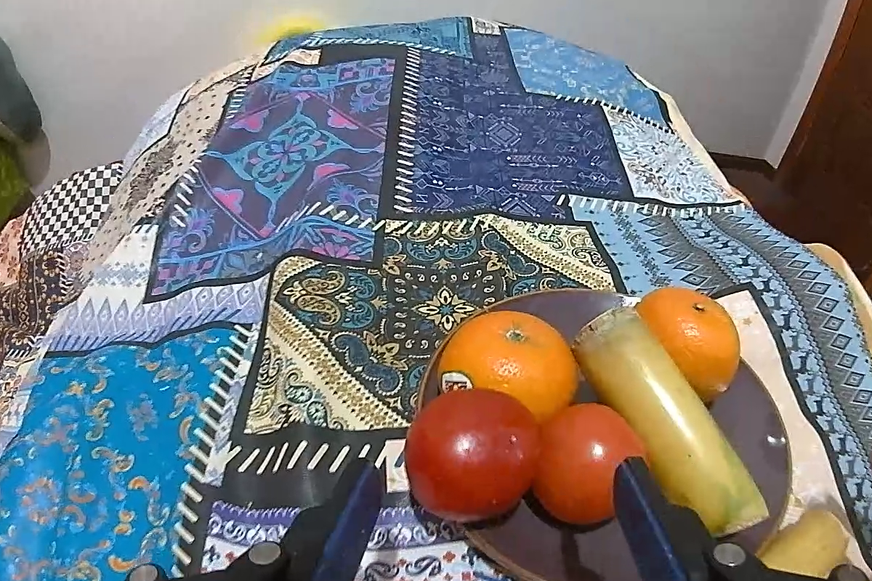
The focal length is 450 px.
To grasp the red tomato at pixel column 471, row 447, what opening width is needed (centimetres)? 4.4 cm
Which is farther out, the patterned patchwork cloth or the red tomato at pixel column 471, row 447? the patterned patchwork cloth
